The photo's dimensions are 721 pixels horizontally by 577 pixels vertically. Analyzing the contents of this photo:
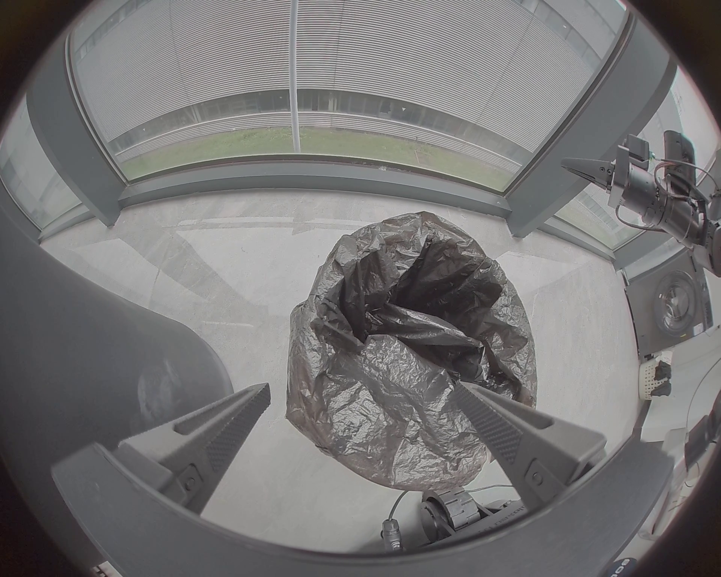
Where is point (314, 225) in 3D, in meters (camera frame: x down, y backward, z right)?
(-0.148, -0.423, -0.104)

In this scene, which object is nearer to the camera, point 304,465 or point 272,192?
point 304,465

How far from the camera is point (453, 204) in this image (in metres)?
0.524

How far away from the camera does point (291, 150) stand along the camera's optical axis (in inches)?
17.34

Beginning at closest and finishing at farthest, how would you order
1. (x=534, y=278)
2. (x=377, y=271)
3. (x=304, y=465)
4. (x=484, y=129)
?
(x=377, y=271)
(x=304, y=465)
(x=484, y=129)
(x=534, y=278)

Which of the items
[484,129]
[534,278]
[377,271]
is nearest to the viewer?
[377,271]

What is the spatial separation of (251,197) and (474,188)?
64.7cm

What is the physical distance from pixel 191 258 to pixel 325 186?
0.370 meters

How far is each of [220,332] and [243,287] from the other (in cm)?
9.8

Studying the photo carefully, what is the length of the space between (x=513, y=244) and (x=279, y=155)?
0.764m

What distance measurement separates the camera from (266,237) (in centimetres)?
39.4

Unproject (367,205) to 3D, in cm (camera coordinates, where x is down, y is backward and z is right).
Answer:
(-21.4, -46.7, 1.9)

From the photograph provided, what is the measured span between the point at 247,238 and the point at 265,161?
0.772 feet

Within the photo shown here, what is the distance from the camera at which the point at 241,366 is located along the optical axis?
0.304 metres

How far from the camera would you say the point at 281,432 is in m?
0.277

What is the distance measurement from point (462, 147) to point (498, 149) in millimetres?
117

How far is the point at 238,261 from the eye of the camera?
1.202 feet

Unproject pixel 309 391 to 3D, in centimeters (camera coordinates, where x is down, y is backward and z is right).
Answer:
(6.8, -12.0, -3.4)

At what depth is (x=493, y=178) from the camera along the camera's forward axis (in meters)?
0.513

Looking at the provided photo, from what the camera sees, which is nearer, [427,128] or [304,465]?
[304,465]

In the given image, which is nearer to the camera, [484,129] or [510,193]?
[484,129]

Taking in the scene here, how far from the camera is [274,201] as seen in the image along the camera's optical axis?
1.409ft

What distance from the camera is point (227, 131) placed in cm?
35.2
